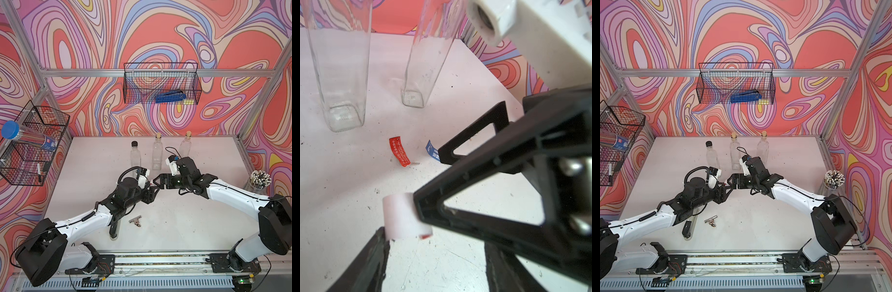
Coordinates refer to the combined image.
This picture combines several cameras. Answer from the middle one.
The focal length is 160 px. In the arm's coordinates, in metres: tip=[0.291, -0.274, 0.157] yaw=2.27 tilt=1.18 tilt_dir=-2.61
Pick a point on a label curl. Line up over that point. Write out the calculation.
Label curl: at (405, 217)
Going straight down, the gripper lands at: (434, 235)
Gap right in the image ~ -0.020 m
Gap up in the image ~ 0.006 m
Image right, in the arm's axes = (cos(yaw), sin(yaw)) = (cos(2.27), sin(2.27)) = (-0.644, 0.765)
Image up, in the arm's axes = (-sin(yaw), cos(yaw)) = (-0.765, -0.644)
Move = gap right * image right + gap up * image up = -0.020 * (-0.644, 0.765) + 0.006 * (-0.765, -0.644) = (0.008, -0.019) m
Target = tip + move = (0.291, -0.274) + (0.008, -0.019) = (0.299, -0.293) m
Distance to move = sqrt(0.008**2 + (-0.019)**2) = 0.021 m
Lined up before moving (within 0.02 m)? 0.021 >= 0.02, so no
